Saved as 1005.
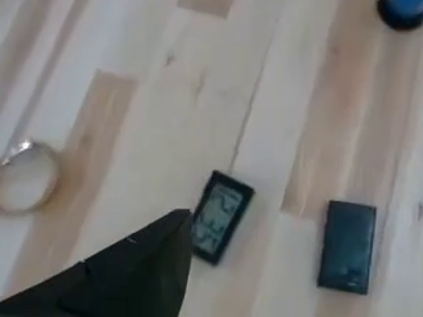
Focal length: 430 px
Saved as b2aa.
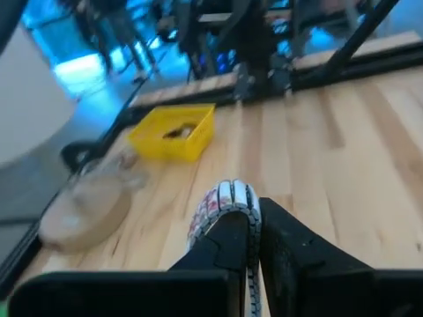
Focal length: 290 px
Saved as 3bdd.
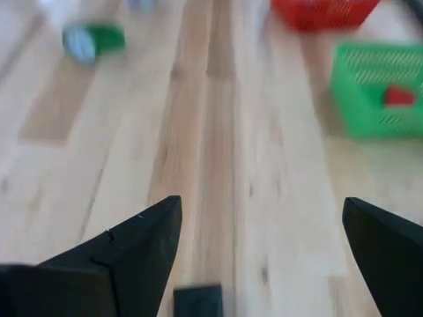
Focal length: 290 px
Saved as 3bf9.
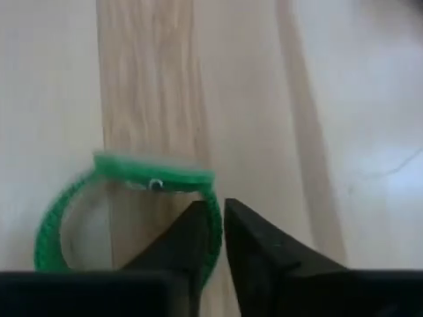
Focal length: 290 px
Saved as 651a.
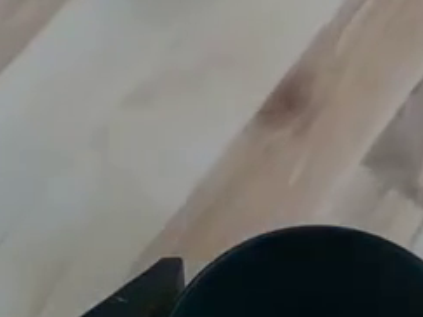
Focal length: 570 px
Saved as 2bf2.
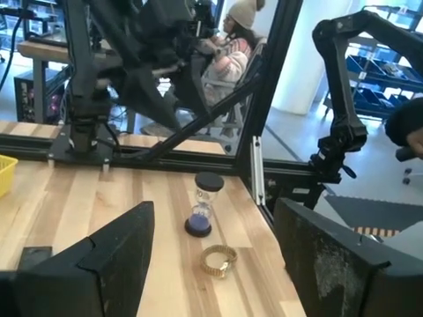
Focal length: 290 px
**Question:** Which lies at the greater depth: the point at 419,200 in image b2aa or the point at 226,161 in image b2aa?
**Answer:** the point at 226,161 in image b2aa

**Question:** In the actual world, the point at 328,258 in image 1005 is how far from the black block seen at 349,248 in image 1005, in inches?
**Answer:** 0.7 inches

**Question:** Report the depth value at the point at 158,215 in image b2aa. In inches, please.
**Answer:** 17.5 inches

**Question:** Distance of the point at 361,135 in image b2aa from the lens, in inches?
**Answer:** 17.1 inches

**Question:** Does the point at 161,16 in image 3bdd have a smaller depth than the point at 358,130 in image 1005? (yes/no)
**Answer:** no

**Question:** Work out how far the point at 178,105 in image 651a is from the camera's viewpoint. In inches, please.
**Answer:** 8.7 inches

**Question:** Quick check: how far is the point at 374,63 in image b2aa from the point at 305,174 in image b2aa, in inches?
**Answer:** 13.0 inches

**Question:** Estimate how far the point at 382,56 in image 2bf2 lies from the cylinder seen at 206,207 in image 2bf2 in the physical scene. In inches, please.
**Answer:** 190.4 inches

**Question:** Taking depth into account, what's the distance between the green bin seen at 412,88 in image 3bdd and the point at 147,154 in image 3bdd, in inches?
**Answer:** 13.9 inches

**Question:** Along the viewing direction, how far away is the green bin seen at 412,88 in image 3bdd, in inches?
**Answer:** 14.2 inches

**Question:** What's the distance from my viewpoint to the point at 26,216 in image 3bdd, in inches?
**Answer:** 9.7 inches

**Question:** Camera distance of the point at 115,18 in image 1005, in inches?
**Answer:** 15.0 inches

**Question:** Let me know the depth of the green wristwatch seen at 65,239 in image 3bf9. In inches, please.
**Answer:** 4.3 inches

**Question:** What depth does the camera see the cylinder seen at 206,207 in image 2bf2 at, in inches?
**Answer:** 18.2 inches

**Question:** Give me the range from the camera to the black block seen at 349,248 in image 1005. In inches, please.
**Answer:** 11.5 inches

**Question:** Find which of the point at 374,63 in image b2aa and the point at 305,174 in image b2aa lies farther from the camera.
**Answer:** the point at 374,63 in image b2aa

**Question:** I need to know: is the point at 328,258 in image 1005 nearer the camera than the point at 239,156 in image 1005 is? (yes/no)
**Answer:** yes

